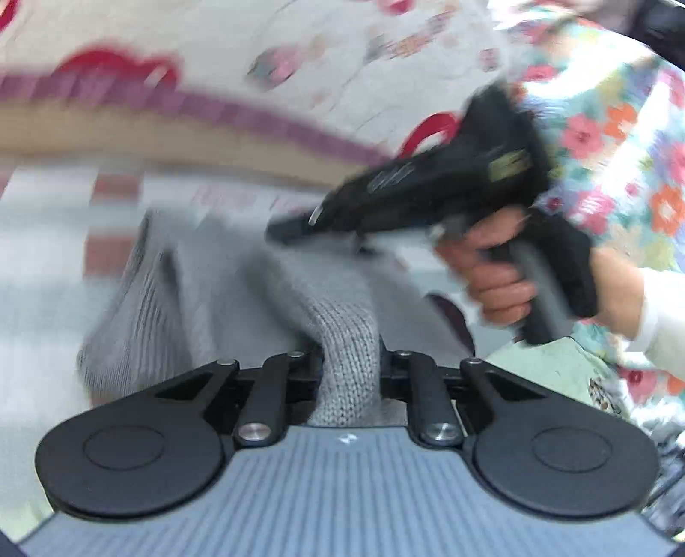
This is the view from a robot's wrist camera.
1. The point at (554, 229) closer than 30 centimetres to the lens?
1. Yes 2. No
1. Yes
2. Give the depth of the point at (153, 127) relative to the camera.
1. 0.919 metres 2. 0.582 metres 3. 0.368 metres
3. 0.368 metres
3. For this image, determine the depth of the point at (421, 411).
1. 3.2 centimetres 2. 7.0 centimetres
2. 7.0 centimetres
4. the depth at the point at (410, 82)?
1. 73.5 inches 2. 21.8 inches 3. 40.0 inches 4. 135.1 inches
2. 21.8 inches
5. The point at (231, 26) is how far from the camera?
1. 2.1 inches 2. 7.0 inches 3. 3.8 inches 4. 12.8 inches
4. 12.8 inches
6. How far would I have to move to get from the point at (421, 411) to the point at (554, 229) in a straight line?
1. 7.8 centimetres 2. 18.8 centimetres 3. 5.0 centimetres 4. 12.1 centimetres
2. 18.8 centimetres
